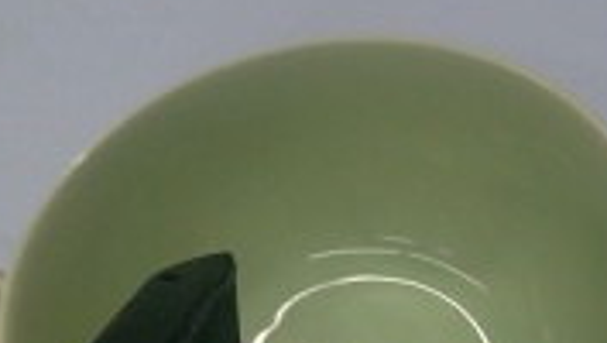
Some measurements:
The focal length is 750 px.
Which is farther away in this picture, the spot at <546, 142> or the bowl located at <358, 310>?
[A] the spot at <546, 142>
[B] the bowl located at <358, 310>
[B] the bowl located at <358, 310>
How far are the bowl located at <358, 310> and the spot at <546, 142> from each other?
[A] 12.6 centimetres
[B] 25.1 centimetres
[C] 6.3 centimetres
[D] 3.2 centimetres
[C] 6.3 centimetres
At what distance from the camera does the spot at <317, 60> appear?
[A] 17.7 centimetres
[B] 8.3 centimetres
[A] 17.7 centimetres
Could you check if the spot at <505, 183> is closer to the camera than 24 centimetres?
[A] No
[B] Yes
[B] Yes
